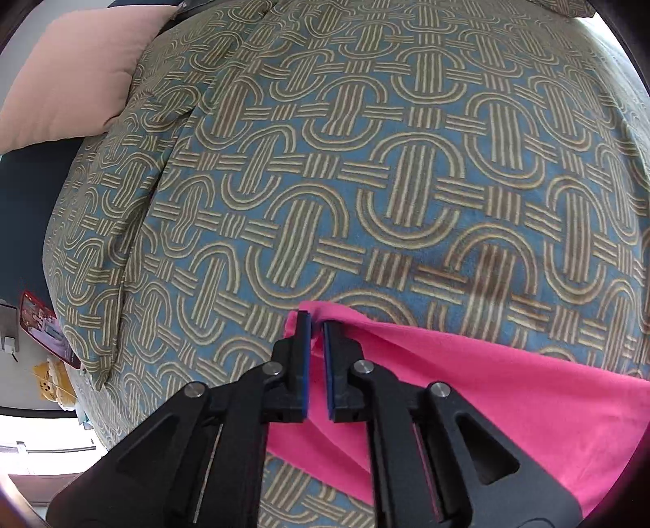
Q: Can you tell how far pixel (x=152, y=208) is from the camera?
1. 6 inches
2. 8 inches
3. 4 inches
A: 2
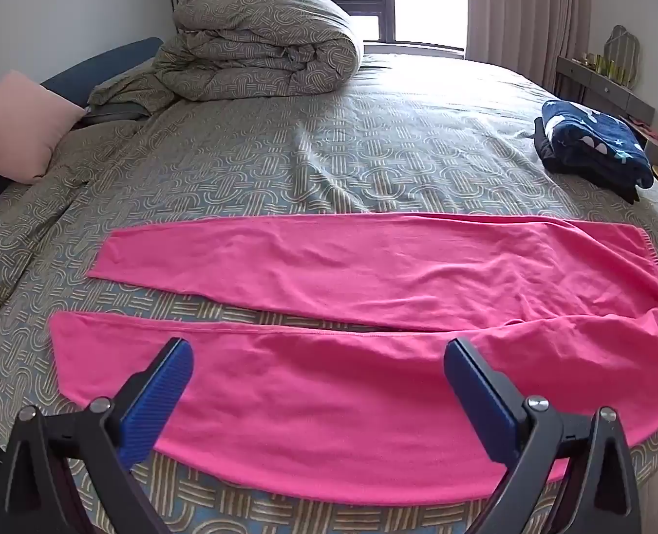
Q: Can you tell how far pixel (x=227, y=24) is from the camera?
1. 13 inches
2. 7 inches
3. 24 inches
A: 3
